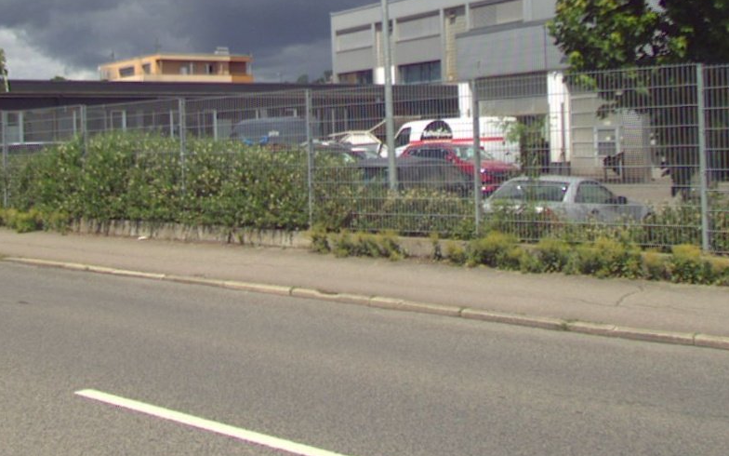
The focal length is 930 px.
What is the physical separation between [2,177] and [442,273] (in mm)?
10137

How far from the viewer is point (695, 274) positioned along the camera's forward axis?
31.9 feet

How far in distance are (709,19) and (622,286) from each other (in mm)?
3559

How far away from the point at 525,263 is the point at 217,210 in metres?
4.99

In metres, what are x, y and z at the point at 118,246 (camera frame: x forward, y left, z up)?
(13.91, 3.76, -0.29)

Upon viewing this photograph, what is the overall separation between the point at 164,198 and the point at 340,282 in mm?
4856

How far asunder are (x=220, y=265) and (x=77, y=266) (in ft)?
6.48

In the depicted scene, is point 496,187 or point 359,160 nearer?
point 496,187

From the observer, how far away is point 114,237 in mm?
14940

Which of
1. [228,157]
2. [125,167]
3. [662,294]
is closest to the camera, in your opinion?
[662,294]

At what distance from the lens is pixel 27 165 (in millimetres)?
16559

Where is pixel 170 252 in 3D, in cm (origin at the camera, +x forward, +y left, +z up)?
(1301, 276, -34)

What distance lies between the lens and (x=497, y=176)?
11013 mm

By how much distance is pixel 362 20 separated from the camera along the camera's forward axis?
69.7 metres

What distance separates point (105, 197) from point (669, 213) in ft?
29.1

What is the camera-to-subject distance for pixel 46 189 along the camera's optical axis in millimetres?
16084

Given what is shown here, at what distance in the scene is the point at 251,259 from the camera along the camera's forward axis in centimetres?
1220

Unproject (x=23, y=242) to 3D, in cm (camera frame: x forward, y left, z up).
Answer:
(1483, 561, -25)

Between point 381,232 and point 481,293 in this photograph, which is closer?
point 481,293

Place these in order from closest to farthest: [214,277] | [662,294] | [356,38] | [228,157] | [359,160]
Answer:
[662,294] → [214,277] → [359,160] → [228,157] → [356,38]

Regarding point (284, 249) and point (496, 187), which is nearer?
point (496, 187)

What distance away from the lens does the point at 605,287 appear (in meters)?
9.63

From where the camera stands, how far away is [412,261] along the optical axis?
1145cm
